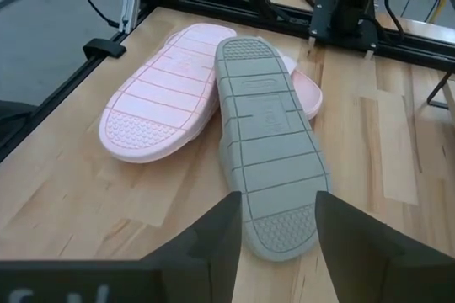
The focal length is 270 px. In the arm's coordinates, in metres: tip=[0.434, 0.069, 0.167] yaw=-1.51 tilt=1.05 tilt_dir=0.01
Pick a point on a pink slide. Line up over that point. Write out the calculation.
Pink slide: at (162, 93)
Where the gripper would land: (252, 298)
Offset right in the picture ≈ -0.108 m
Offset up in the picture ≈ 0.193 m
Picture right, in the arm's axes = (cos(yaw), sin(yaw)) = (cos(-1.51), sin(-1.51)) = (0.061, -0.998)
Picture up, in the arm's axes = (-sin(yaw), cos(yaw)) = (0.998, 0.061)
Move = offset right × picture right + offset up × picture up = -0.108 × (0.061, -0.998) + 0.193 × (0.998, 0.061) = (0.186, 0.120) m
Target = tip + move = (0.434, 0.069) + (0.186, 0.120) = (0.620, 0.189) m
Length of the move = √(0.186² + 0.120²) = 0.221 m
Lined up before the move (within 0.02 m)? 0.221 ≥ 0.02, so no
